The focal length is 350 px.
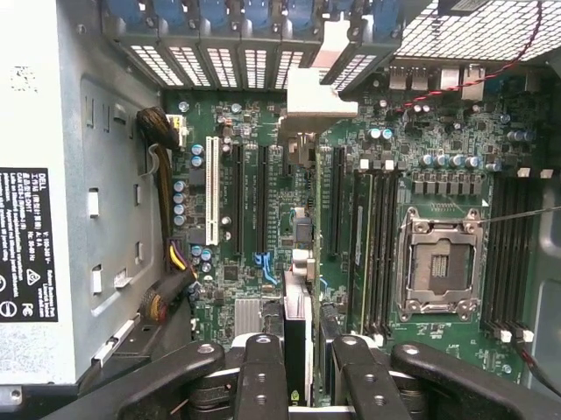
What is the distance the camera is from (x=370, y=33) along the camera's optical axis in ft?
0.568

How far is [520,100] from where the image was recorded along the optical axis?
11.51 inches

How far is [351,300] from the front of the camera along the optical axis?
30.2 cm

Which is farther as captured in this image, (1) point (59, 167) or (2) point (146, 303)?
(2) point (146, 303)

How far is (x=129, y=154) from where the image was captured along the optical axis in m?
0.211

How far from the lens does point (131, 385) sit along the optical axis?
0.084 m

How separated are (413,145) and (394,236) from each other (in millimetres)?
79

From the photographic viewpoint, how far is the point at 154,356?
0.615 feet

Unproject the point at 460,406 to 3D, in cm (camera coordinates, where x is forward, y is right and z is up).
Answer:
(8.9, 4.7, -5.0)

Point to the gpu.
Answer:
(297, 318)

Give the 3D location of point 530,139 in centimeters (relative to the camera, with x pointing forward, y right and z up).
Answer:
(29.1, 21.5, 6.4)

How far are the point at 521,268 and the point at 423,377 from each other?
27.4 cm

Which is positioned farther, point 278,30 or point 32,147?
point 278,30

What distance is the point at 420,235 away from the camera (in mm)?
294

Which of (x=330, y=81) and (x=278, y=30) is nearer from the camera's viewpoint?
(x=278, y=30)

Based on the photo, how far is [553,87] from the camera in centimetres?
28.9

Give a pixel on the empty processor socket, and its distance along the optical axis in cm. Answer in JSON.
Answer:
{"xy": [438, 262], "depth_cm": 30.1}

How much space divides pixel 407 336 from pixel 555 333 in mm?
122

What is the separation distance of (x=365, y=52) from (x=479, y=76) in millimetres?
131
